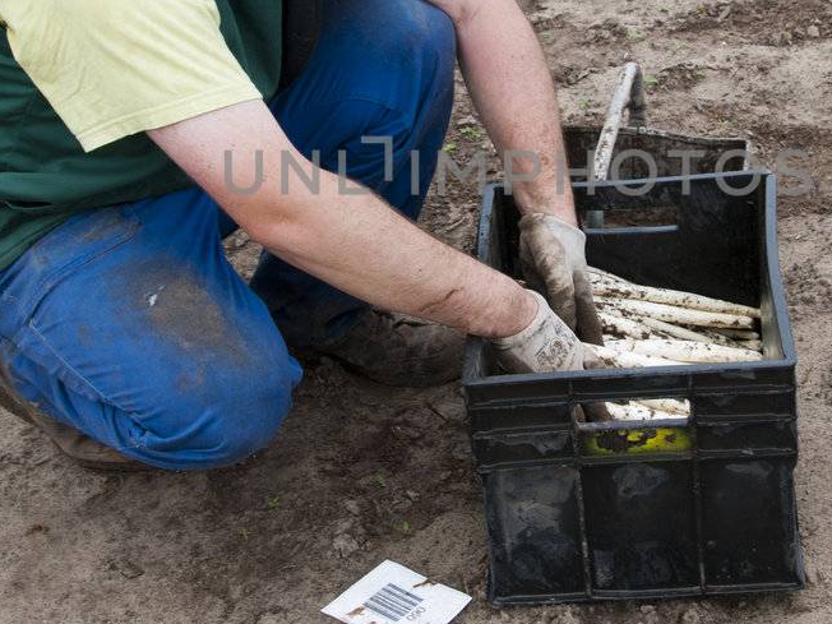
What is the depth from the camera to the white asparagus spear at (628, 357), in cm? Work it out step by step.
Edge pixels: (590, 356), (668, 362)
Actual size across the view ~ 12.9 cm
Size in pixels = sqrt((668 - 590)**2 + (362 - 356)**2) = 78 px
Focal length ~ 1450 px
Distance from the camera = focal length * actual size / size in pixels = 1450 * 12.9 / 78 = 239.8 cm
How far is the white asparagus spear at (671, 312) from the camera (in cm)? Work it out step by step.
Edge pixels: (607, 305), (757, 320)
Actual size across the view ~ 27.1 cm
Size in pixels = sqrt((757 - 607)**2 + (320 - 305)**2) = 151 px
Distance from the camera = focal length * actual size / size in pixels = 1450 * 27.1 / 151 = 260.2 cm
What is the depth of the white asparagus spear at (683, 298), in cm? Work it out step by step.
Edge pixels: (588, 278), (755, 319)
Actual size across the view ~ 31.6 cm
Size in pixels = sqrt((755 - 588)**2 + (319 - 278)**2) = 172 px
Distance from the camera = focal length * actual size / size in pixels = 1450 * 31.6 / 172 = 266.4 cm
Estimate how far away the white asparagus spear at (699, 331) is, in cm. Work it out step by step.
Edge pixels: (653, 317), (757, 333)
Actual size across the view ~ 18.6 cm
Size in pixels = sqrt((757 - 653)**2 + (333 - 317)**2) = 105 px
Distance from the camera = focal length * actual size / size in pixels = 1450 * 18.6 / 105 = 256.9 cm
